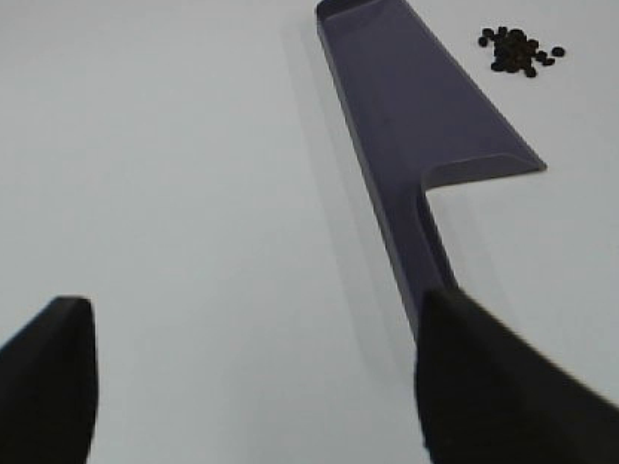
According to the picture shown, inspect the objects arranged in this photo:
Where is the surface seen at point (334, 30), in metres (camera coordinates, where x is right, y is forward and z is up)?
(0.021, 0.588, 0.164)

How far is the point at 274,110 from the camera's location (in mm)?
531

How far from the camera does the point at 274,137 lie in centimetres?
51.4

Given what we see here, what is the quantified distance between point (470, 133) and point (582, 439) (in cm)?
44.9

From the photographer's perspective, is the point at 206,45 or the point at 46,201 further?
the point at 206,45

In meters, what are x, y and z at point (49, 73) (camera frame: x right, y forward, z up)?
(-0.207, 0.564, 0.126)

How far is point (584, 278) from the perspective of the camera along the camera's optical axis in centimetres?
43.8

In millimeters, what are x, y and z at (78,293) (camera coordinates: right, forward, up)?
(-139, 439, -37)

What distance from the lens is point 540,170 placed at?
1.609 feet

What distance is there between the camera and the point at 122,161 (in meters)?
0.504

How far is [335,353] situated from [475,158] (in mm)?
172

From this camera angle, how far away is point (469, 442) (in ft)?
0.339

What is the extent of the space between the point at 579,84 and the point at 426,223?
0.584 feet

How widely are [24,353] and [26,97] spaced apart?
19.78 inches

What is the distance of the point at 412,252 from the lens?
45.3 centimetres

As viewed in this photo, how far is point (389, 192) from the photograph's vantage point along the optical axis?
1.589ft

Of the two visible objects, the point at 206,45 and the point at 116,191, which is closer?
the point at 116,191

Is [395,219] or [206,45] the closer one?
[395,219]

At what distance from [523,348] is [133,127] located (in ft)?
1.507

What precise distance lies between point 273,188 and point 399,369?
0.483 ft

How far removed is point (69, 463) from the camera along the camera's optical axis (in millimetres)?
106
